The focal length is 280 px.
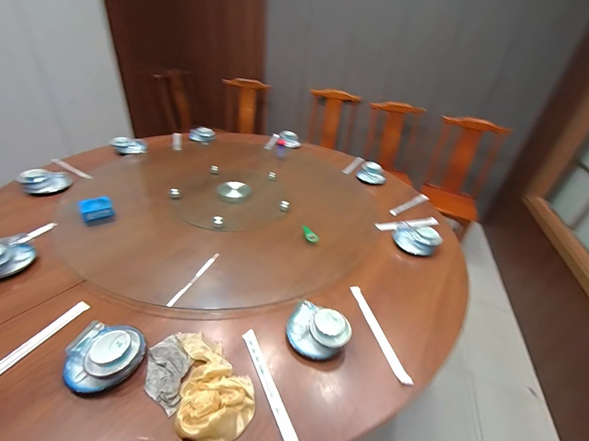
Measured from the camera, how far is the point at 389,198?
1.491 m

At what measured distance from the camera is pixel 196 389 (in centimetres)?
59.6

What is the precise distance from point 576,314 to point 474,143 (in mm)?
1373

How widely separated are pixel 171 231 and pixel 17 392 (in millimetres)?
608

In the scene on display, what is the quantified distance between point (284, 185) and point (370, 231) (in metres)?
0.493

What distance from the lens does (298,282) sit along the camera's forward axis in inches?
36.62

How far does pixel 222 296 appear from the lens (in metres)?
0.862

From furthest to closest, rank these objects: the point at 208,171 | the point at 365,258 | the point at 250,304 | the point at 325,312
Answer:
1. the point at 208,171
2. the point at 365,258
3. the point at 250,304
4. the point at 325,312

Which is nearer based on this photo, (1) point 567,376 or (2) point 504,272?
(1) point 567,376

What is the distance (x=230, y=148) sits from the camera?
6.071 ft

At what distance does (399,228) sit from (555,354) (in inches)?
44.25

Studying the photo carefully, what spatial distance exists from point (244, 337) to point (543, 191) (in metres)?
2.538

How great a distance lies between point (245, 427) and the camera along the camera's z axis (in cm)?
58.1

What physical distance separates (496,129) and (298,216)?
1.860 metres

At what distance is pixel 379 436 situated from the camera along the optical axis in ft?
3.815

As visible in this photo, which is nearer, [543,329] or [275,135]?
[543,329]

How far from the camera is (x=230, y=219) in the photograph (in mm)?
1159

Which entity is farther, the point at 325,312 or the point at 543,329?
the point at 543,329

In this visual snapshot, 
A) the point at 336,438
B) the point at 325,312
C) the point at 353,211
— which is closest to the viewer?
the point at 336,438

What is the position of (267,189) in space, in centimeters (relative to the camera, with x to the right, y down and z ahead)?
(-13.5, -15.6, 140.4)

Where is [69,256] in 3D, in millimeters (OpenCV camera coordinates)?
(-766, 123, 964)

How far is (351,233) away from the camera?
1199mm

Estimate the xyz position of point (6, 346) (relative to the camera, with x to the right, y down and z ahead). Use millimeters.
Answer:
(-698, 305, 686)
